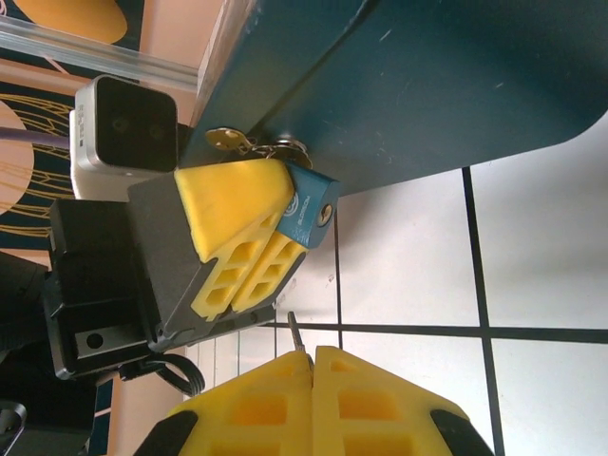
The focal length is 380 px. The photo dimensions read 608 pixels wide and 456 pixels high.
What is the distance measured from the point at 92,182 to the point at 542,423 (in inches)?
7.99

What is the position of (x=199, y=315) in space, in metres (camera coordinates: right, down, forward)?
(-0.040, 0.032, 0.143)

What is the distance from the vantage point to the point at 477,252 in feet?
0.465

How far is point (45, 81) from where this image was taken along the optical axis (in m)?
0.710

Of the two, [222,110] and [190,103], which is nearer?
[222,110]

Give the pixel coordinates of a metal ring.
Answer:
(302,147)

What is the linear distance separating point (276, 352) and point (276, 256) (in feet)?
0.577

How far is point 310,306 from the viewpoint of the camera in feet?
0.847

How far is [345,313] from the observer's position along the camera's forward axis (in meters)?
0.219

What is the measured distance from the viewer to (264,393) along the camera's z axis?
0.231ft

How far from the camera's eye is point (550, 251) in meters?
0.118

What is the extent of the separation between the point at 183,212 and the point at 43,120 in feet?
2.472

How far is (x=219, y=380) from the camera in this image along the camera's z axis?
444mm

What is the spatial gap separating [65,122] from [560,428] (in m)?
0.851

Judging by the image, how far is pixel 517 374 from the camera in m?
0.124

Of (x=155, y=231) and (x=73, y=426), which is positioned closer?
(x=155, y=231)

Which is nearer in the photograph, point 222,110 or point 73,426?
point 222,110

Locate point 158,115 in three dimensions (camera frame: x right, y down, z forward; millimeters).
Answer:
(-75, -60, 191)

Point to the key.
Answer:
(295, 333)
